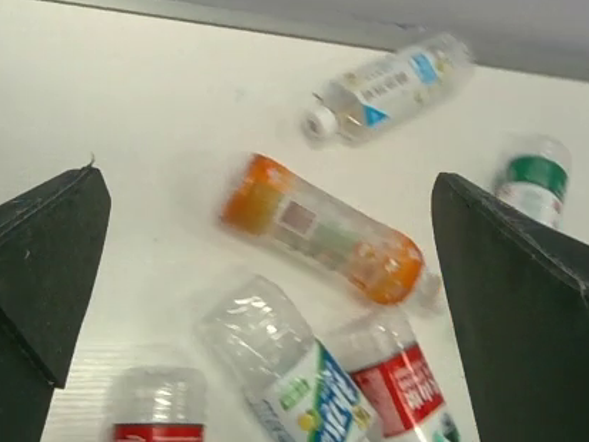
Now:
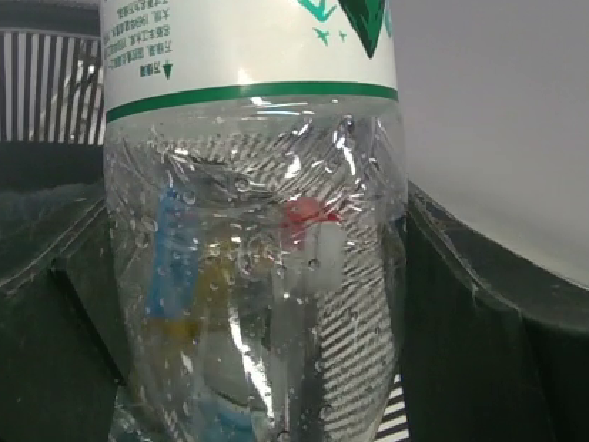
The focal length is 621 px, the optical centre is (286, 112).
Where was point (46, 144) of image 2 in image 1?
out of view
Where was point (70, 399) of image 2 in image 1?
on the gripper
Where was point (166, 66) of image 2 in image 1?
out of view
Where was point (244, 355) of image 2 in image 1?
out of view
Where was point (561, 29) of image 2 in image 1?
out of view
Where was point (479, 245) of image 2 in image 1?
on the gripper
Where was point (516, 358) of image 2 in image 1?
on the gripper
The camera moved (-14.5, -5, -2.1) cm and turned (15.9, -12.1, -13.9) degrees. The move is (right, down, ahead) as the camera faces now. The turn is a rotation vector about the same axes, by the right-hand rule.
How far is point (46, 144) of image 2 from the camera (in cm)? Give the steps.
Match in image 1: out of view, so can't triangulate
Depth ≈ 34.5 cm
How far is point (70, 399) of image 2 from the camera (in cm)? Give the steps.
Match in image 1: it moves with the camera, so can't triangulate
Depth ≈ 9.1 cm
